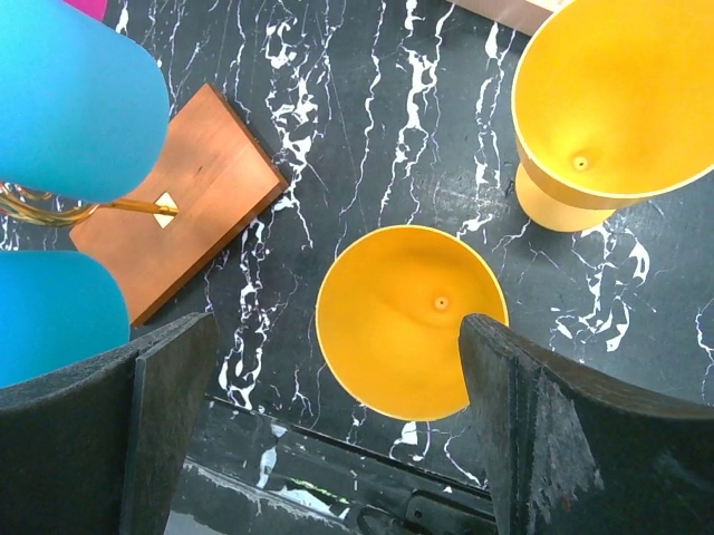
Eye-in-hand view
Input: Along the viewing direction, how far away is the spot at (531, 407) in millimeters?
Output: 93 mm
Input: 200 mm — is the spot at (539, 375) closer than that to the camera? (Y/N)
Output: Y
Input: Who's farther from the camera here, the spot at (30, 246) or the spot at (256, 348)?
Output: the spot at (30, 246)
